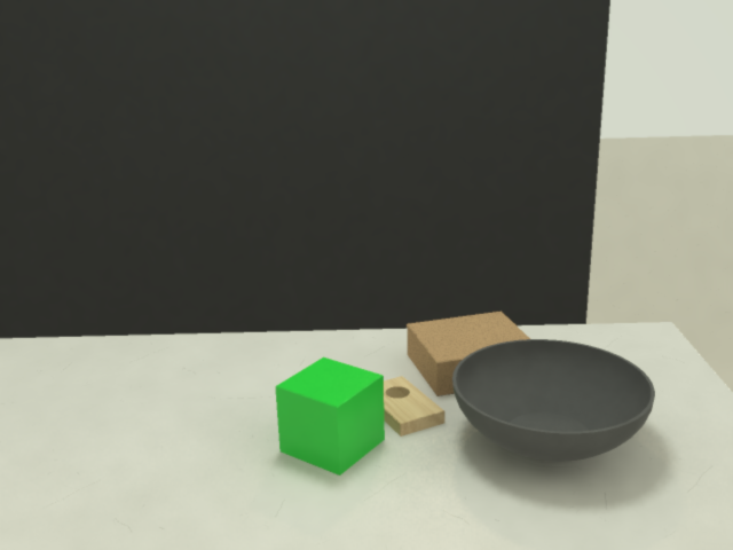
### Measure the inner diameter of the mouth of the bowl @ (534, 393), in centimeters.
13.0 cm

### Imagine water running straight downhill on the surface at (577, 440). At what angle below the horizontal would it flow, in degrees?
79 deg

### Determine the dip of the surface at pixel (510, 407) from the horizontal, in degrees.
33 deg

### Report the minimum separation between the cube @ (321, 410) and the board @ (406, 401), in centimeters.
1.2 cm

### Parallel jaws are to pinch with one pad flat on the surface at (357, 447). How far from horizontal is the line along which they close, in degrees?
0 deg

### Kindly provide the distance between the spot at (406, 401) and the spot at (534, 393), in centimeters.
9.6 cm

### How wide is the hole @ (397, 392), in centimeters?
1.9 cm

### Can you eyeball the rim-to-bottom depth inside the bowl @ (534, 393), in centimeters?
4.2 cm

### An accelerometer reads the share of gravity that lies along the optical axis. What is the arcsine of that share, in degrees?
21 deg

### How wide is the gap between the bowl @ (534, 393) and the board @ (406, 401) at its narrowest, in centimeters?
2.1 cm

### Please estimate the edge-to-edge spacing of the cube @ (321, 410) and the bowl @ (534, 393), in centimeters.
4.8 cm

